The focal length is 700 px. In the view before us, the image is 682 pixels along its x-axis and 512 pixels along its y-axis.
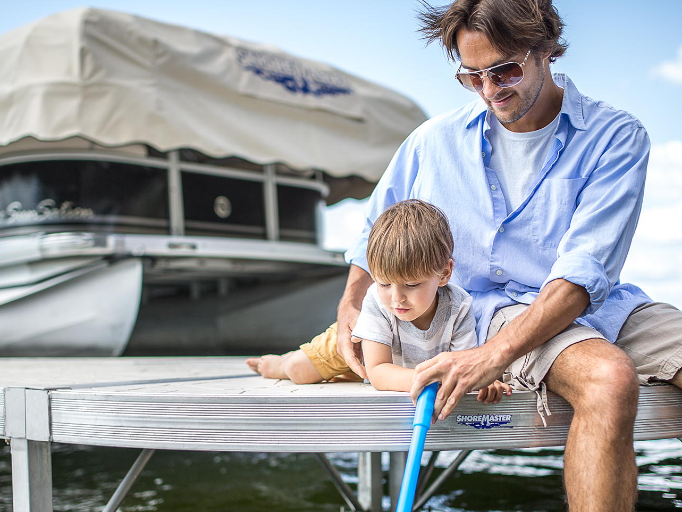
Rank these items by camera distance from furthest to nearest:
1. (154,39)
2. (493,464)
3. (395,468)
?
(154,39)
(493,464)
(395,468)

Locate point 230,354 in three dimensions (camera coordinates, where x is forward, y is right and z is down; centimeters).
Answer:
(572, -90, 81)

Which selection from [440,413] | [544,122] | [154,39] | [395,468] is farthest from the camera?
[154,39]

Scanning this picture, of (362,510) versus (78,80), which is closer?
(362,510)

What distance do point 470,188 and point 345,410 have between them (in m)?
0.69

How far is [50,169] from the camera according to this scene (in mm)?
4873

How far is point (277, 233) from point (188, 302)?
1014mm

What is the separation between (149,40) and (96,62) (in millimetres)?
426

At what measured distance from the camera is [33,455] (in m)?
1.57

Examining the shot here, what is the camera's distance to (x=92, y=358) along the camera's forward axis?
3552 millimetres

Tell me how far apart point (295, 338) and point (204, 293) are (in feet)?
2.90

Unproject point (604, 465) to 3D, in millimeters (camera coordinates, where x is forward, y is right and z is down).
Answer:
(1275, 480, 382)

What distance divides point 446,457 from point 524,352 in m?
2.87

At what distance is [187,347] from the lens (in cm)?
582

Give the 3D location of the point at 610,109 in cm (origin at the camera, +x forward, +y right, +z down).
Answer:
(179, 69, -37)

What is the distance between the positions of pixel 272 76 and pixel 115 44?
1.22 meters

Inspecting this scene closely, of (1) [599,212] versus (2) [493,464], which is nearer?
(1) [599,212]

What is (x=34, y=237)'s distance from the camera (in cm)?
471

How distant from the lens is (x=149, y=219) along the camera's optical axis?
4.95 metres

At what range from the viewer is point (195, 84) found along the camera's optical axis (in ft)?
15.9

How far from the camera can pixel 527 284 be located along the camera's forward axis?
1715 mm

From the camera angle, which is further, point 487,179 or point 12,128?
point 12,128

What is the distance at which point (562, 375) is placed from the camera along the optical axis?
1.45m
